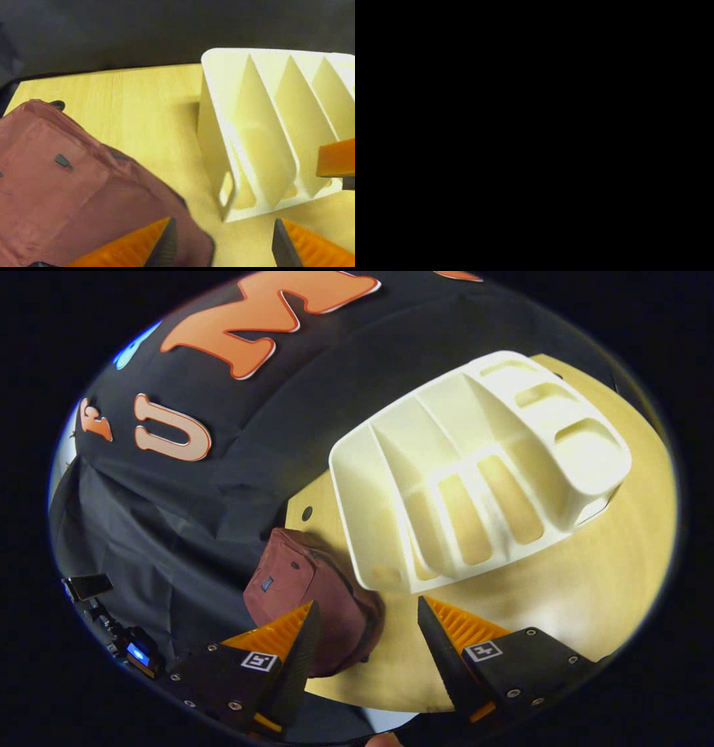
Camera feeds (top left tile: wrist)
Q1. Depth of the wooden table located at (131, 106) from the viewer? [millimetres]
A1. Around 568 mm.

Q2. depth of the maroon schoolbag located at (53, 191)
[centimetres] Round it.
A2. The depth is 33 cm.

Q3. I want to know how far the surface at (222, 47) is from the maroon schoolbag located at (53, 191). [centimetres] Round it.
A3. That's roughly 56 cm.

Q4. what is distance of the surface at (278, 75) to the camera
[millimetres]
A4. Roughly 453 mm from the viewpoint.

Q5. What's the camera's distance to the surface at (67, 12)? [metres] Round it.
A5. 0.46 m.

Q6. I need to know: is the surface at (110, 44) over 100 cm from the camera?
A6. no

